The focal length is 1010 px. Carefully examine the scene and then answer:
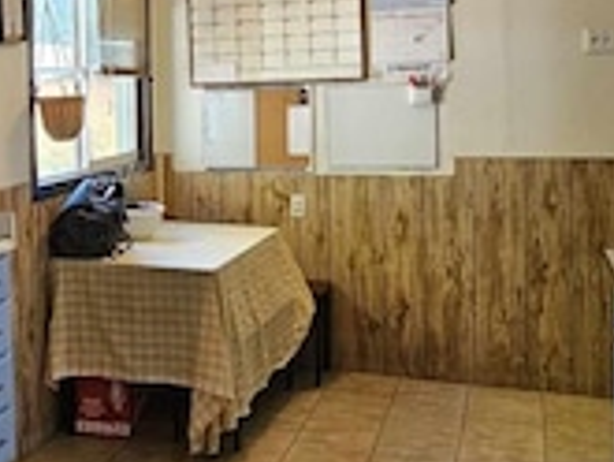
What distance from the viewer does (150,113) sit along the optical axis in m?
4.94

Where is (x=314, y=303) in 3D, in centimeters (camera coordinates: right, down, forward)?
(-1, 32, 473)

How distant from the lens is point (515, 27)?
184 inches

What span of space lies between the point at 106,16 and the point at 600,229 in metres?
2.28

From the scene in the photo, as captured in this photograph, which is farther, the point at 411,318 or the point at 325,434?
the point at 411,318

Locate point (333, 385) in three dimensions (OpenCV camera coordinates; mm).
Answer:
(68, 674, 4780)

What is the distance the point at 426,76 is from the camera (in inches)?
187

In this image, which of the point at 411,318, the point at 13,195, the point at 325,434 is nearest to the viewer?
the point at 13,195

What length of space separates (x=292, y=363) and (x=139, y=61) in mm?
1569

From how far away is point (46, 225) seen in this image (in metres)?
3.78

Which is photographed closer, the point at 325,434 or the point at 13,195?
the point at 13,195

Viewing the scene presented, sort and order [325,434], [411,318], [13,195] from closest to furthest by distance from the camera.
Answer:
[13,195] → [325,434] → [411,318]

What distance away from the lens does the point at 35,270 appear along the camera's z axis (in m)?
3.67

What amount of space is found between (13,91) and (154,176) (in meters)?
1.49

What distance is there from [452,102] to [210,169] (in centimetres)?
116

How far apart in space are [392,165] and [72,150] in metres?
1.52

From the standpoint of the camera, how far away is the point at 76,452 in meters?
3.79

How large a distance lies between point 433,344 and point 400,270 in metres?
0.36

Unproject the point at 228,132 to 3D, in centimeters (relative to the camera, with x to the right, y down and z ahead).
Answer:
(-40, -48, 499)

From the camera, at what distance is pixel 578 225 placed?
473 cm

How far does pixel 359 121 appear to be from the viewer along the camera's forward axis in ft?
15.9

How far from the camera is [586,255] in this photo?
15.6 feet
